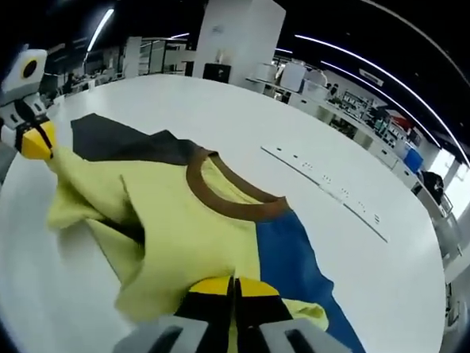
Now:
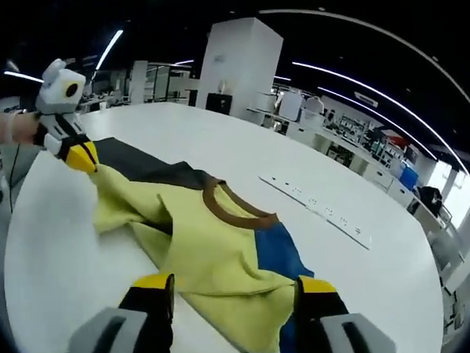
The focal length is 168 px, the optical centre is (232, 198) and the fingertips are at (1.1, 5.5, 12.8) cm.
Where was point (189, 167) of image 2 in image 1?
[172, 136]
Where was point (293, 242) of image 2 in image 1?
[307, 238]
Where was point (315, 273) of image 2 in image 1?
[334, 281]
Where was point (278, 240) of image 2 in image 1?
[288, 236]
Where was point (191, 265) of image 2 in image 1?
[167, 284]
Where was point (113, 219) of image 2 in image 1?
[65, 216]
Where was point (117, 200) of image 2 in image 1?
[72, 191]
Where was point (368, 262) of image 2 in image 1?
[387, 259]
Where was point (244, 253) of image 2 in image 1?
[241, 257]
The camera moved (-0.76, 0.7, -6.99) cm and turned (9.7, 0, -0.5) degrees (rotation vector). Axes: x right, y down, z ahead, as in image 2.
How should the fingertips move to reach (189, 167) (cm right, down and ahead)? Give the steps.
Match in image 1: (172, 136)
Lens distortion: too large to triangulate
Depth ≈ 32.3 cm
Right of the camera ≈ -8.5 cm
Down from the camera ≈ -6.2 cm
Offset = (right, down, depth) − fingertips = (-8.5, -6.2, 32.3) − (1.1, 5.5, 12.8) = (-9.6, -11.7, 19.5) cm
Between the fingers? no
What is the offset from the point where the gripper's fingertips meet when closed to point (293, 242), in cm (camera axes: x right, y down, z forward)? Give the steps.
Match in image 1: (307, 238)
Lens distortion: small
Corrected for the turn = (307, 238) rotated by (-9.7, 0, 0.5) degrees = (311, 270)
Parallax in y = 270 − 242 = 28 px
Pixels from centre = 270 − 198 = 72 px
Depth = (focal length × move down − pixels from centre × move ahead) ÷ parallax = (168 × 0.7 − 72 × (-6.99)) ÷ 28 = (117.6 − (-503.28)) ÷ 28 = 620.88 ÷ 28 = 22.2 cm
Right of the camera ≈ 8.7 cm
Down from the camera ≈ 6.3 cm
Offset = (right, down, depth) − fingertips = (8.7, 6.3, 22.2) − (1.1, 5.5, 12.8) = (7.6, 0.8, 9.4) cm
Between the fingers? no
